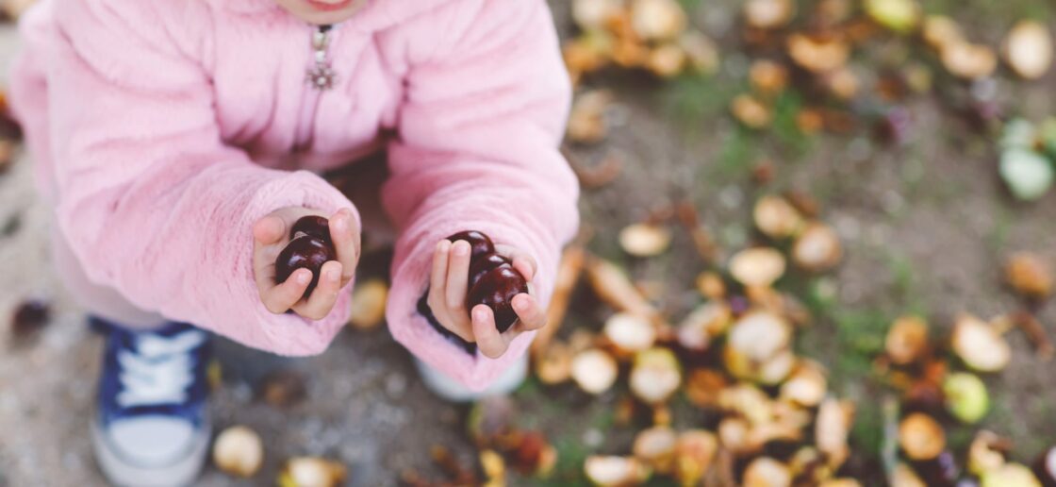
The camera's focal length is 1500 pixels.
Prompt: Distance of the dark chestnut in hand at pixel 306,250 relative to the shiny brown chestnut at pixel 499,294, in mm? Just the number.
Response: 88

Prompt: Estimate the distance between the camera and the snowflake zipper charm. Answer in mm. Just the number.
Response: 724

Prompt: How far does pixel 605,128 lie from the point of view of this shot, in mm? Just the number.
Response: 1040

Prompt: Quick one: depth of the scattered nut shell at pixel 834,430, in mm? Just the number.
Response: 910

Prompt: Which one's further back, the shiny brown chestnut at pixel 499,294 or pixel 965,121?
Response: pixel 965,121

